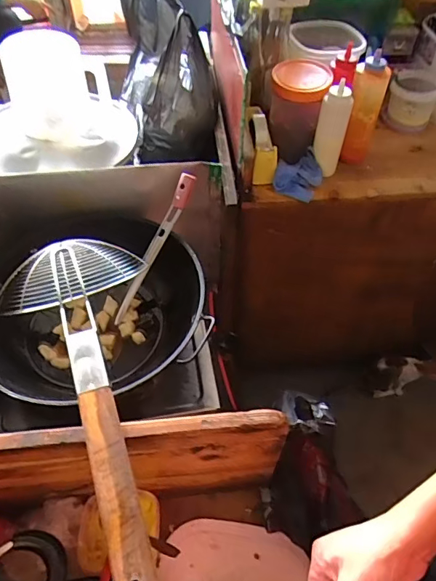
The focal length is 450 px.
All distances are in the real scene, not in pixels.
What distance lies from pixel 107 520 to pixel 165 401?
0.315 m

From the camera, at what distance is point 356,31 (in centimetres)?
111.9

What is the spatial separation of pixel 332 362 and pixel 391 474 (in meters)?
0.380

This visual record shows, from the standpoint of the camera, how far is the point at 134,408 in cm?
70.2

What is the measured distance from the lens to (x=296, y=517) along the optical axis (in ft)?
1.976

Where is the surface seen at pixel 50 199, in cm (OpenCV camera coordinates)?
(-28.7, -15.6, 77.9)

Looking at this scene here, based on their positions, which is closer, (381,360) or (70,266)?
(70,266)

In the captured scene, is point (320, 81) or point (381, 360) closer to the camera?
point (320, 81)

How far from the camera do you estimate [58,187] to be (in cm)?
76.5

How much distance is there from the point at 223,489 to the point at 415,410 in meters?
1.052

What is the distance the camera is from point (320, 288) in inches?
48.94

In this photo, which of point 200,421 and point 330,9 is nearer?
point 200,421

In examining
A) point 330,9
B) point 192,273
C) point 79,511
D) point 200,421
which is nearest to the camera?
point 200,421

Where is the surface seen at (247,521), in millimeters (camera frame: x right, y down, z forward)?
(42, 333, 656)

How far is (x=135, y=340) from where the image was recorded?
28.45 inches

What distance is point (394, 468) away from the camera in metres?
1.413

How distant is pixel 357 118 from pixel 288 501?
78.8 centimetres

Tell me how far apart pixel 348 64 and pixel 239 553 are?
94.8 cm

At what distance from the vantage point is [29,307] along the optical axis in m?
0.576

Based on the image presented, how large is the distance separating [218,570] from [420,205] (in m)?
0.846

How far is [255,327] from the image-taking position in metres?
1.334

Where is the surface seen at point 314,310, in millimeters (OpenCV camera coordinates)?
(277, 57, 1306)

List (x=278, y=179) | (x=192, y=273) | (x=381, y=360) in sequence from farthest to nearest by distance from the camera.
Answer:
(x=381, y=360) > (x=278, y=179) > (x=192, y=273)
